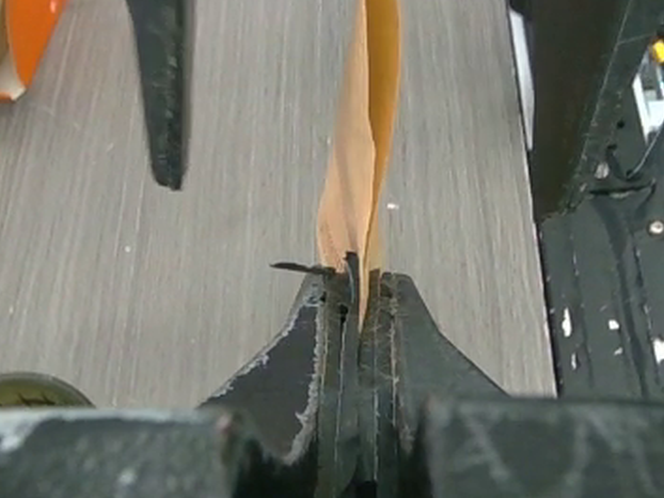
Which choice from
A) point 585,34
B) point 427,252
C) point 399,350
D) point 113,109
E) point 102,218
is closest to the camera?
point 399,350

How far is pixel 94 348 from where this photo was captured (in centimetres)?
51.5

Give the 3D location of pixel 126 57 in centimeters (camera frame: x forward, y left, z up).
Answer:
(62.6, 17.3, 16.3)

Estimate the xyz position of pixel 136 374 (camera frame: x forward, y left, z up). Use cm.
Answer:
(50.2, 12.8, -8.2)

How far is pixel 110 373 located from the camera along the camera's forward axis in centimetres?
50.6

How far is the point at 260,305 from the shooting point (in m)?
0.506

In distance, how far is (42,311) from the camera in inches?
21.07

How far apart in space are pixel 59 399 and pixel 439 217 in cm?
27.9

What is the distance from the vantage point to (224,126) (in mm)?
577

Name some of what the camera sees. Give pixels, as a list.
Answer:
- filter [363, 128]

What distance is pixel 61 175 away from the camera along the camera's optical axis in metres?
0.585

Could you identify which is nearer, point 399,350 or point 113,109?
point 399,350

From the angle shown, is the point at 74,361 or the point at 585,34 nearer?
the point at 585,34

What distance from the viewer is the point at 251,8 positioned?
62.6cm

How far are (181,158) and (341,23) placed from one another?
48.9 centimetres

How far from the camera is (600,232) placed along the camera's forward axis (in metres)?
0.481

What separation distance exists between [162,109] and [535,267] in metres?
0.384
